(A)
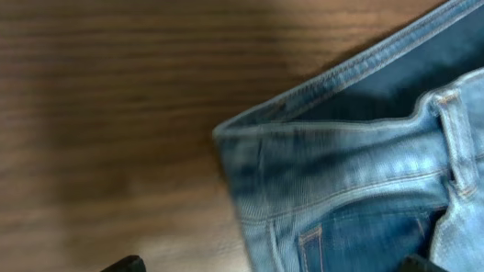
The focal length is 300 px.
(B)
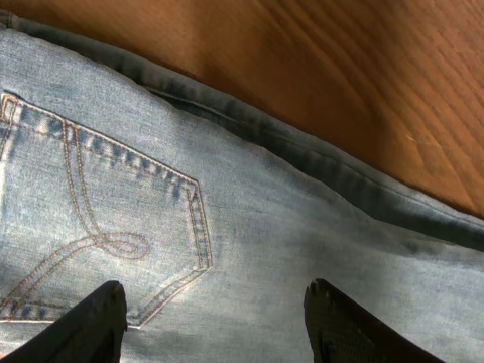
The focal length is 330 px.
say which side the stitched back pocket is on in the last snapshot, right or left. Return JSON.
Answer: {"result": "left"}
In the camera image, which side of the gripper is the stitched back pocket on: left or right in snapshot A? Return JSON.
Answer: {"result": "right"}
